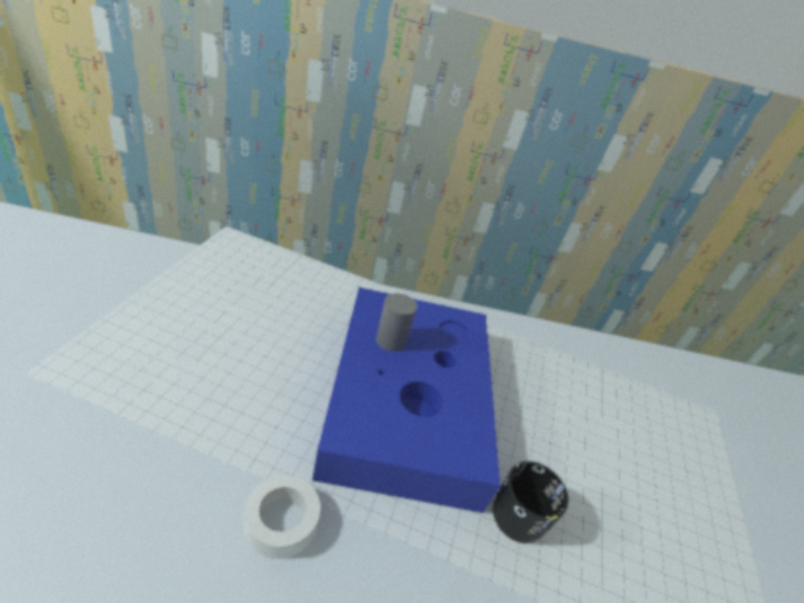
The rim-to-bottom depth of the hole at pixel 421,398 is 2.2 cm.
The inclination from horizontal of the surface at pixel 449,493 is 90 degrees.
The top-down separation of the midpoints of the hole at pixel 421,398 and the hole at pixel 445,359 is 5.5 cm.
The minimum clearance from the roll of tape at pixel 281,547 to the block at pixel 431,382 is 1.2 cm.
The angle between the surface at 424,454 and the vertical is 90 degrees.
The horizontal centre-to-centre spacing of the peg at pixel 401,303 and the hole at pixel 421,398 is 6.8 cm.
